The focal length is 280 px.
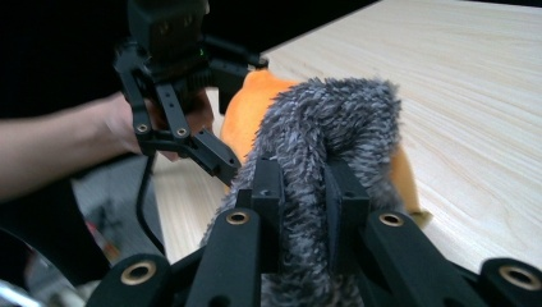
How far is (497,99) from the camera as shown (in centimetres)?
29.2

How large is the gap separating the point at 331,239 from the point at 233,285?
0.121ft

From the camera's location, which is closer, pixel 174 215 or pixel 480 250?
pixel 480 250

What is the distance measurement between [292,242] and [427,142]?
248mm

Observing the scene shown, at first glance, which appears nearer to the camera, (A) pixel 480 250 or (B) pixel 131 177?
(A) pixel 480 250

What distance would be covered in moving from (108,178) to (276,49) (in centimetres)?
142.9

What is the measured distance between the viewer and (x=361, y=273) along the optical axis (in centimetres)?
6.9

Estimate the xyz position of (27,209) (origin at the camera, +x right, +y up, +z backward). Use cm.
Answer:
(-31.3, -7.2, -35.5)

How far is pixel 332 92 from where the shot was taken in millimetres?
87

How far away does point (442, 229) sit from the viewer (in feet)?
0.679

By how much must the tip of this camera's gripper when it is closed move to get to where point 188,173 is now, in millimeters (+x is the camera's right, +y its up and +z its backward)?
(-109, -18, -226)

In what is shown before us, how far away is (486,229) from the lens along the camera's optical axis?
0.650ft

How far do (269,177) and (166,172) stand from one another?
0.302 m

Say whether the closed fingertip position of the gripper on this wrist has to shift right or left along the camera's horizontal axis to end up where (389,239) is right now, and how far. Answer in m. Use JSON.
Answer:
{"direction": "right", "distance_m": 0.017}

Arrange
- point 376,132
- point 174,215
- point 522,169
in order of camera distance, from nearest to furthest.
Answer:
point 376,132, point 522,169, point 174,215

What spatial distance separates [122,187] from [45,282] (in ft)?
1.666

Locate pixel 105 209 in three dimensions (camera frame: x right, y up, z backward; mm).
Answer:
(-827, -279, -1381)

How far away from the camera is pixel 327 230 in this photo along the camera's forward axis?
0.080 m

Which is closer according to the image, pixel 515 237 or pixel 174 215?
pixel 515 237

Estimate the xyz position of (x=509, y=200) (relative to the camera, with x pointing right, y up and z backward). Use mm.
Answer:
(181, -36, -210)

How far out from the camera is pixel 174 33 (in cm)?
19.2

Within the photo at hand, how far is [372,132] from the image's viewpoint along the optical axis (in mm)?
91

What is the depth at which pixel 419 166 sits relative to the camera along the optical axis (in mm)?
255

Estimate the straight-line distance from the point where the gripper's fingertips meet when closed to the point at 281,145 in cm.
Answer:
2.8

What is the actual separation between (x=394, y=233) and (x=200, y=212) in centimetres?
24.8

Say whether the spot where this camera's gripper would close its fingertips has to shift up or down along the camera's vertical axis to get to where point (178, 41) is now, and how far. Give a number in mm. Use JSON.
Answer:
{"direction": "up", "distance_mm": 87}

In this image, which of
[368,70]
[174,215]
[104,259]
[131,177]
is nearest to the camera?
[174,215]
